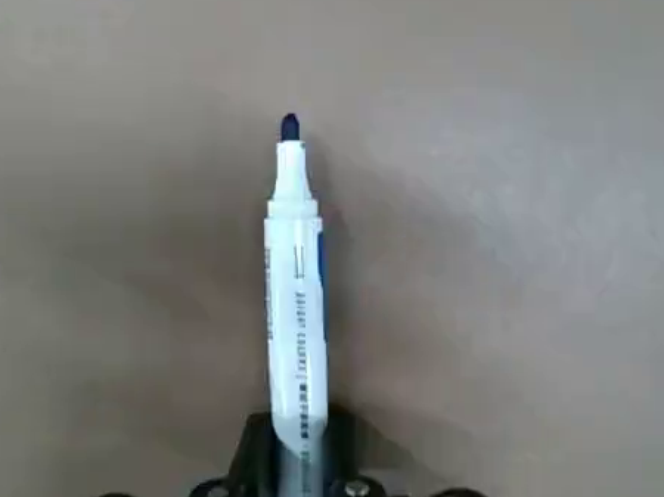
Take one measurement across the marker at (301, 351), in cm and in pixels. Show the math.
Physical size ≈ 1.4 cm
Edges: (267, 353), (326, 351)
Apparent size = √((326 - 267)² + (353 - 351)²) = 59 px
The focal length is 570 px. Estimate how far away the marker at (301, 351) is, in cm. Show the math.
Distance from the camera = focal length × physical size / apparent size = 570 × 1.4 / 59 = 13.5 cm
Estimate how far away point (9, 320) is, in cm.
15.9
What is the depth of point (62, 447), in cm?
16.0
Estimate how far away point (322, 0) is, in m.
0.15
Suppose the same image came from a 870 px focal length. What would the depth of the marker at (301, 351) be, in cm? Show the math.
Distance from the camera = focal length × physical size / apparent size = 870 × 1.4 / 59 = 20.6 cm
